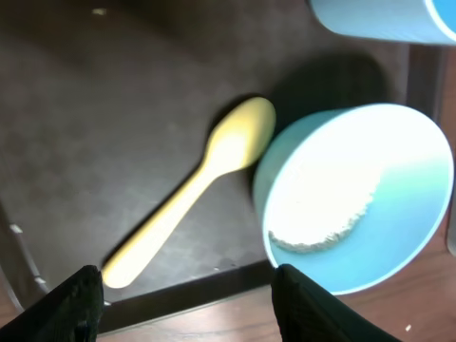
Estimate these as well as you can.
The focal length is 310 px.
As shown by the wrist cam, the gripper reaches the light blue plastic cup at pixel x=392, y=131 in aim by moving up.
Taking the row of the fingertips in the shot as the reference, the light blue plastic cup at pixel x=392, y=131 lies above it.
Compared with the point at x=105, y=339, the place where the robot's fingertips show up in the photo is higher.
